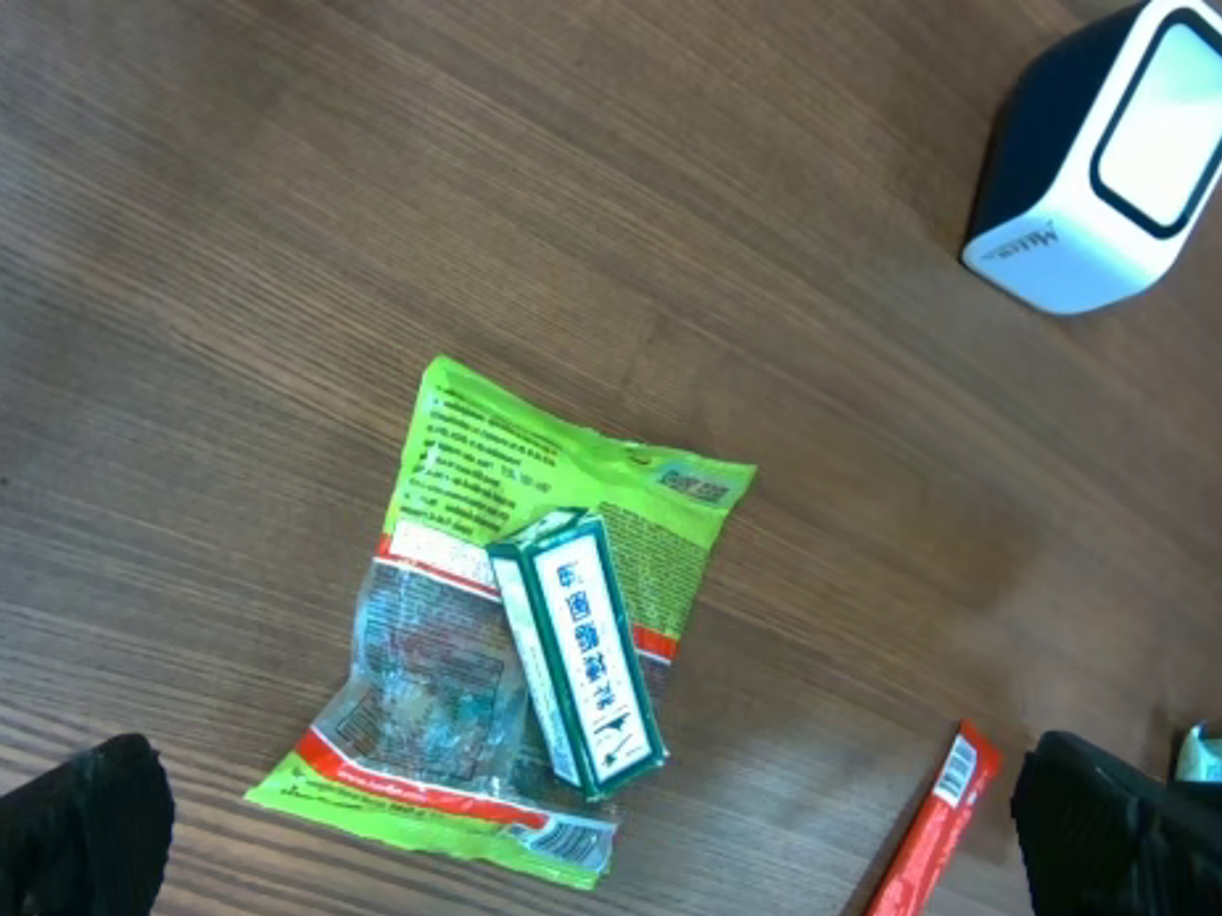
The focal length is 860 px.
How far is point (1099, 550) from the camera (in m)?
0.475
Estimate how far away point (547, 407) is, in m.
0.335
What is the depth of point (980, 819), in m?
0.435
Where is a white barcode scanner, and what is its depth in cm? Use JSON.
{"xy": [1133, 104], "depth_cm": 37.0}
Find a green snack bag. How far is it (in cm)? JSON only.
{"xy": [418, 769], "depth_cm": 28.1}
